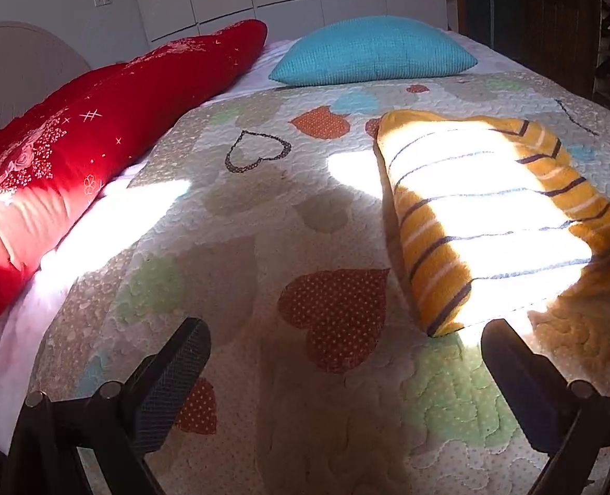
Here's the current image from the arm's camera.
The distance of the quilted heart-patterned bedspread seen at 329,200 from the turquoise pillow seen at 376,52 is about 408 millimetres.
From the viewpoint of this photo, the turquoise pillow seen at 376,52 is 542 millimetres away.
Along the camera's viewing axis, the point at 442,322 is 183 millimetres out.
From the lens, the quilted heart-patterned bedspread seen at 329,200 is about 341 millimetres away.
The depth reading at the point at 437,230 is 205 millimetres.
